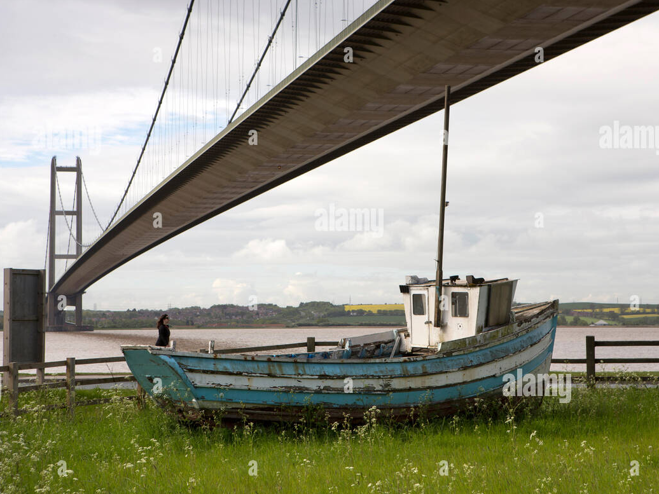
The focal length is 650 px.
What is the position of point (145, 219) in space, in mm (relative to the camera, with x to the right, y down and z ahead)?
(-11442, -1698, 41002)

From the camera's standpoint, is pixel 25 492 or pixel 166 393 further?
pixel 166 393

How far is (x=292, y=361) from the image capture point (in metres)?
10.2

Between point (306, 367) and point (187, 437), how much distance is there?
2095 mm

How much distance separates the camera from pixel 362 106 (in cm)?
2483

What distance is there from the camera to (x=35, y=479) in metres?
7.97

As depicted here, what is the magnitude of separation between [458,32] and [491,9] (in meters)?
1.63

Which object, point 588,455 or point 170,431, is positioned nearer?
point 588,455

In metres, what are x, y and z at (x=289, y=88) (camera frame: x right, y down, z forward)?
(-1.50, -5.90, 24.40)

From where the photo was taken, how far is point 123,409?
12184 millimetres

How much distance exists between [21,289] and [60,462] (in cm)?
475

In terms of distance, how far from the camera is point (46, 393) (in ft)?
42.3

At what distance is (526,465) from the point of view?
25.2 ft

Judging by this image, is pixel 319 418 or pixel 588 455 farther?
pixel 319 418

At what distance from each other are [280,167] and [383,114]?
9005mm

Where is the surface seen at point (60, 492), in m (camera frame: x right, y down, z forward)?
(-2.85, 2.60, 7.00)

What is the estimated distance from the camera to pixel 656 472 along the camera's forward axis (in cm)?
716

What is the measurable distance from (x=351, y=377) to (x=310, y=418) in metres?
0.89

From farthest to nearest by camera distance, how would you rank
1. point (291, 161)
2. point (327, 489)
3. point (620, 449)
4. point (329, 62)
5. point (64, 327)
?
point (64, 327) > point (291, 161) > point (329, 62) > point (620, 449) > point (327, 489)

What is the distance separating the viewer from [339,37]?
20.4 m

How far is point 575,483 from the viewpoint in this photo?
6720 millimetres

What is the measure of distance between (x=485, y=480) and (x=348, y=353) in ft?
19.9

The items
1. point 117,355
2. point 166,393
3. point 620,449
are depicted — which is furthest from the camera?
point 117,355
